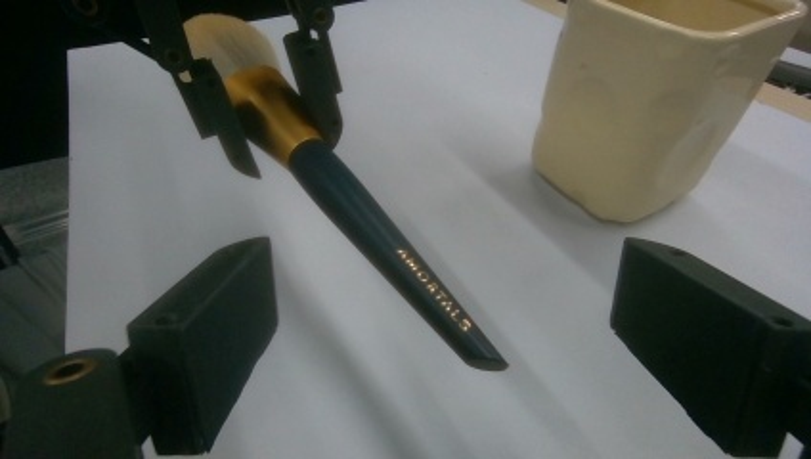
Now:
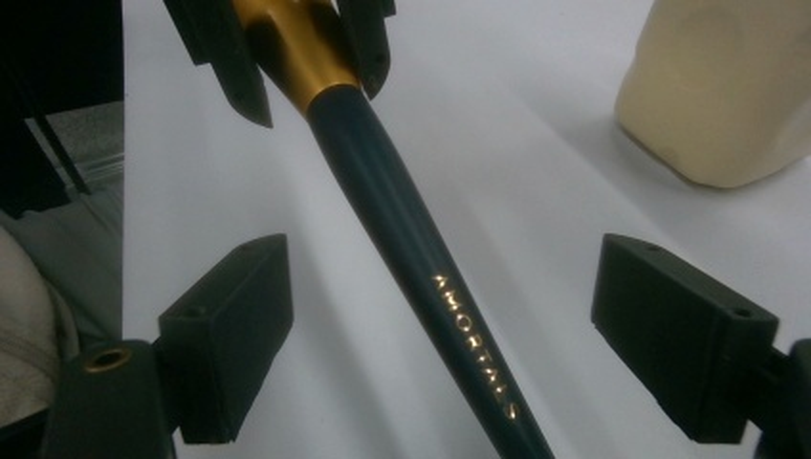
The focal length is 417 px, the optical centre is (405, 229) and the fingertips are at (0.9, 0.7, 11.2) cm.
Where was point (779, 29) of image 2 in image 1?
[642, 92]
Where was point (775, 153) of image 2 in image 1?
[661, 191]
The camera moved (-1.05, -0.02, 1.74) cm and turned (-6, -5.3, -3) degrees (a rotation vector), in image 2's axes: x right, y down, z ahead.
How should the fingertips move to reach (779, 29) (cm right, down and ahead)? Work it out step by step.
Match in image 1: (642, 92)
Lens distortion: small
With the camera's turn undone = (642, 92) rotated by (6, 5.3, 3) degrees = (717, 46)
Shift in x = 717 − 779 = -62 px
Pixels from centre = 717 − 405 = 312 px
Depth = (focal length × move right − pixels from centre × move ahead) / shift = (417 × (-1.05) − 312 × 1.74) / (-62) = (-437.85 − 542.88) / (-62) = -980.73 / (-62) = 15.8 cm
Right of the camera = (x − centre x) × depth / focal length = (779 − 405) × 15.8 / 417 = 14.2 cm
Down from the camera = (y − centre y) × depth / focal length = (29 − 229) × 15.8 / 417 = -7.6 cm
Offset = (right, down, depth) − fingertips = (14.2, -7.6, 15.8) − (0.9, 0.7, 11.2) = (13.3, -8.3, 4.6) cm
Between the fingers? no
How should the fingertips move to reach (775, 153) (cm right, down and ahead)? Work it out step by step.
Match in image 1: (661, 191)
Lens distortion: small
With the camera's turn undone = (661, 191) rotated by (6, 5.3, 3) degrees = (725, 158)
Shift in x = 725 − 775 = -50 px
Pixels from centre = 725 − 405 = 320 px
Depth = (focal length × move right − pixels from centre × move ahead) / shift = (417 × (-1.05) − 320 × 1.74) / (-50) = (-437.85 − 556.8) / (-50) = -994.65 / (-50) = 19.9 cm
Right of the camera ≈ 17.9 cm
Down from the camera ≈ -3.6 cm
Offset = (right, down, depth) − fingertips = (17.9, -3.6, 19.9) − (0.9, 0.7, 11.2) = (17.0, -4.3, 8.7) cm
Between the fingers? no
